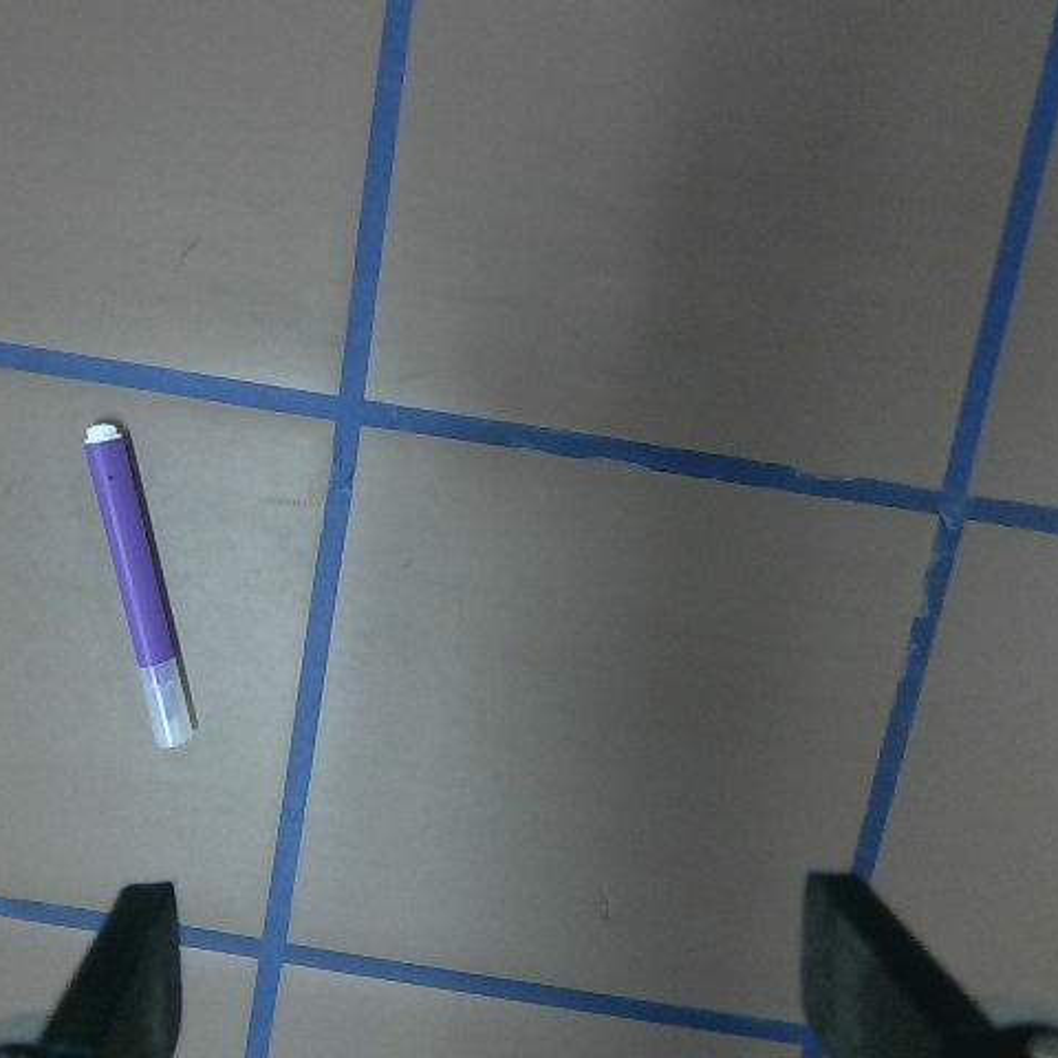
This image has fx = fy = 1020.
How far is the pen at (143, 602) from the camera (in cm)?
42.0
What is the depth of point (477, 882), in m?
0.442
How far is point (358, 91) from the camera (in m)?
0.382
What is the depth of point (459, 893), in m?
0.443
